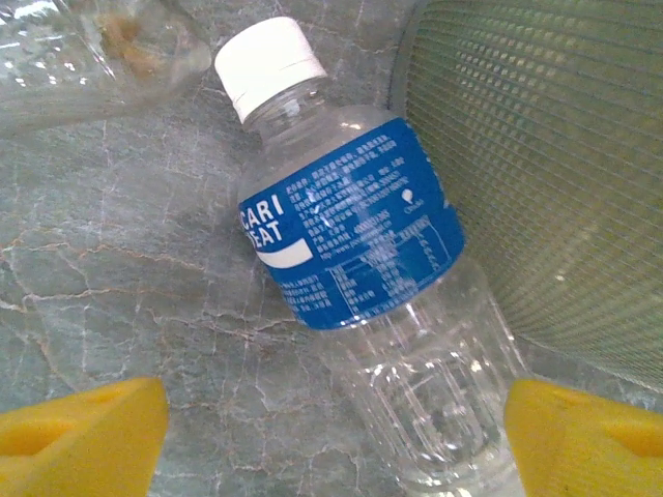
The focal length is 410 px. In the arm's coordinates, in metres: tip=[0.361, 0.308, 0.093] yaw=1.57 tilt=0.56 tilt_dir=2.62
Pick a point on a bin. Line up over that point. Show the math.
Bin: pixel (539, 176)
Spot straight below the gripper: (282, 336)
Gap right in the picture ~ 0.052 m
Gap up in the picture ~ 0.052 m
Picture right, in the arm's axes = (cos(yaw), sin(yaw)) = (cos(1.57), sin(1.57)) = (0.001, 1.000)
Picture up, in the arm's axes = (-sin(yaw), cos(yaw)) = (-1.000, 0.001)
Move = gap right * picture right + gap up * picture up = 0.052 * (0.001, 1.000) + 0.052 * (-1.000, 0.001) = (-0.052, 0.052) m
Goal = tip + move = (0.361, 0.308) + (-0.052, 0.052) = (0.309, 0.360) m
Distance to move = sqrt((-0.052)**2 + 0.052**2) = 0.074 m
Lined up to begin with (within 0.02 m)? 0.074 >= 0.02, so no
